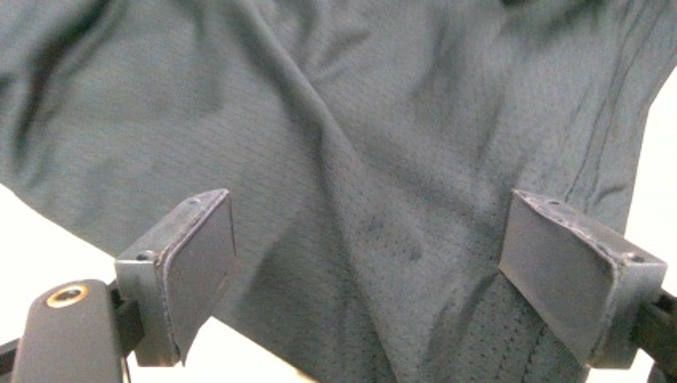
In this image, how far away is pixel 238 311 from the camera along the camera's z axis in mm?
113

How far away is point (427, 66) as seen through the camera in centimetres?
14.8

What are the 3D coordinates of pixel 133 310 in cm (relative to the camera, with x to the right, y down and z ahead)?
(-3.7, 2.2, 6.2)

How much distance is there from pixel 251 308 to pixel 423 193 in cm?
7.3

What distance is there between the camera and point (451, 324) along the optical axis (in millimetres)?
104

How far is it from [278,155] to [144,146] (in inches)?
2.17

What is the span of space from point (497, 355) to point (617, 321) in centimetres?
3.7

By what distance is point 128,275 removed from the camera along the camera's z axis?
6.2cm

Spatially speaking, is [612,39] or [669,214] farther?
[612,39]

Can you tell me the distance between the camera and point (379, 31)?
15.6 centimetres

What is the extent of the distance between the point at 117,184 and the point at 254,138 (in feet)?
0.182

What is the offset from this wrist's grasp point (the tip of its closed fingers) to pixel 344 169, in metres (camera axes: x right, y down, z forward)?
(-0.008, -0.016, 0.015)

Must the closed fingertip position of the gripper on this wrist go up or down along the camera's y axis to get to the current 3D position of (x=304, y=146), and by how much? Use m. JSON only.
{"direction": "up", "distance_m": 0.025}

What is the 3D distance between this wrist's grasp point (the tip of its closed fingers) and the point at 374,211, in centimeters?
0.9

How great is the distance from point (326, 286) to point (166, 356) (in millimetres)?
59

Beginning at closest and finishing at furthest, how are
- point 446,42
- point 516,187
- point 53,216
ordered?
point 516,187 → point 53,216 → point 446,42

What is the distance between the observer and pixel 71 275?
121 millimetres

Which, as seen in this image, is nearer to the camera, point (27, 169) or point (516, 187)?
point (516, 187)

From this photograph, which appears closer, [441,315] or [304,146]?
[441,315]

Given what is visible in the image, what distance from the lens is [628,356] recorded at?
6.4 cm

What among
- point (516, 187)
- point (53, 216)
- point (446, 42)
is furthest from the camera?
point (446, 42)

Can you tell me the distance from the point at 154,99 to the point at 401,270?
0.123 meters

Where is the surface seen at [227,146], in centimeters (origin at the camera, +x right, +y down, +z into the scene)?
(-4.4, -1.8, 13.7)

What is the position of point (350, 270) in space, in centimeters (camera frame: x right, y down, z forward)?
(0.4, 2.6, 11.5)

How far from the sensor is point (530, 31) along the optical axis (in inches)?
5.91

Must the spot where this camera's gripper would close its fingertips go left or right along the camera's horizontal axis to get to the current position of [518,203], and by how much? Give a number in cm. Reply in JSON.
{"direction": "right", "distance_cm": 3.5}

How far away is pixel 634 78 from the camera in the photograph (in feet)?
0.461
